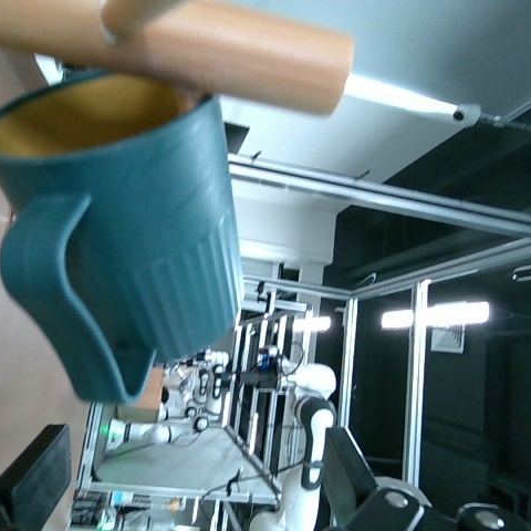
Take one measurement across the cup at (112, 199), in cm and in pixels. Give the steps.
True span ~ 10.9 cm
Endpoints: (86, 77), (149, 371)
Span in the image = sqrt((149 - 86)**2 + (371 - 77)**2) = 301 px
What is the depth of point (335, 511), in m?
0.13
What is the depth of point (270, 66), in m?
0.12
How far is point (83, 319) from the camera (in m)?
0.12
